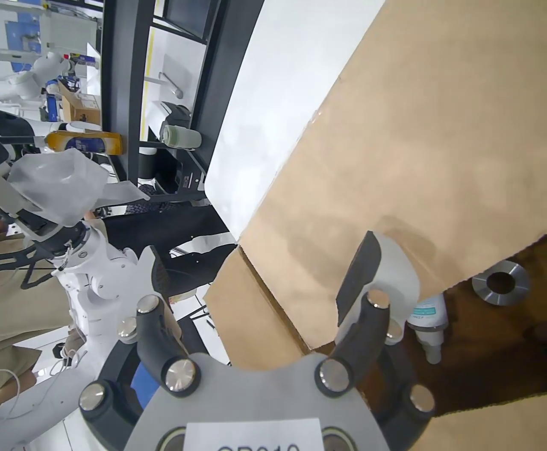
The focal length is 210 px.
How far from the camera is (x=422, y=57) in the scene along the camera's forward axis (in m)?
0.086

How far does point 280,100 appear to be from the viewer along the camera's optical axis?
1.133 feet

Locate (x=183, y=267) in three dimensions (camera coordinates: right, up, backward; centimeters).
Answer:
(-31.8, -14.9, -81.9)

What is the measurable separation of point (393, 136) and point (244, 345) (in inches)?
9.39

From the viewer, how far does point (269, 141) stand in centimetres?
37.7

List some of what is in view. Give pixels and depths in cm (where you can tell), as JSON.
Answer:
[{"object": "metal ring", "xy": [499, 281]}, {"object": "crumpled clear bag", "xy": [56, 188]}, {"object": "small bottle", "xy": [427, 324], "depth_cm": 20.7}]

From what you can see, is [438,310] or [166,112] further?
[166,112]

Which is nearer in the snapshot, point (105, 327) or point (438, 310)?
point (438, 310)

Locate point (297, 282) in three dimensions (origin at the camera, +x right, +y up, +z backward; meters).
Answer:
(0.025, -0.044, -0.169)

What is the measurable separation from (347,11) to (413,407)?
39.4 centimetres

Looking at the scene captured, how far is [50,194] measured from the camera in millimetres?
197

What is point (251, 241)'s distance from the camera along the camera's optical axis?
0.202 metres

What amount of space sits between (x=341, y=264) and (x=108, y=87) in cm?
86.7

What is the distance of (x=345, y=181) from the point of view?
0.413ft

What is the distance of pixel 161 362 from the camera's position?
6.6 centimetres

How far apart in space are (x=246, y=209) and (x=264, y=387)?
392 mm

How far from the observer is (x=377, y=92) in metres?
0.103

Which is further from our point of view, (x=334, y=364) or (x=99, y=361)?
(x=99, y=361)
